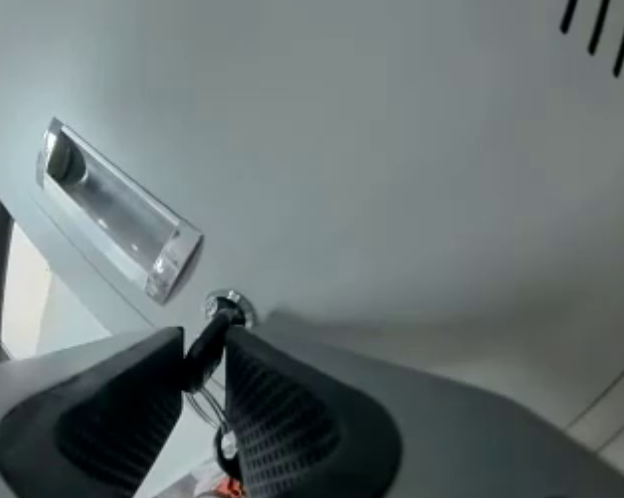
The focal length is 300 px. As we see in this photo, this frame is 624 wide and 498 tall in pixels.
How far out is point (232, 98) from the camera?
0.089 m

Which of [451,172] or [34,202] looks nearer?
[451,172]

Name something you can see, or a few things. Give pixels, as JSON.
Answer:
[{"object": "dark key", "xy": [206, 357]}]

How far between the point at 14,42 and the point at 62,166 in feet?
0.319

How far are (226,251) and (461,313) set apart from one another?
80 millimetres

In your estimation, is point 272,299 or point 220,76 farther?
point 272,299

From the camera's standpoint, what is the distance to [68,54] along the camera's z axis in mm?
90

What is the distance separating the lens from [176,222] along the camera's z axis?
0.106 m

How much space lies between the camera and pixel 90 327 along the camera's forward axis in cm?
118.1

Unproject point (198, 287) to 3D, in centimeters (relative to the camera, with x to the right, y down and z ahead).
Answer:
(-4.3, 1.6, 11.4)

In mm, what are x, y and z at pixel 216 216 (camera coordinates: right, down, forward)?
(-33, -11, 103)

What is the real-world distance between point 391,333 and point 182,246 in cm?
8.0

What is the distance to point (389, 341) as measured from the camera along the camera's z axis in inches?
4.20

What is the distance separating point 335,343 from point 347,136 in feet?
0.226

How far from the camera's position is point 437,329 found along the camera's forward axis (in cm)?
10.2

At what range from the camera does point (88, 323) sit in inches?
46.24

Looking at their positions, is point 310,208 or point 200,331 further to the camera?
point 200,331

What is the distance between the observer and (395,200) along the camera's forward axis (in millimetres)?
92
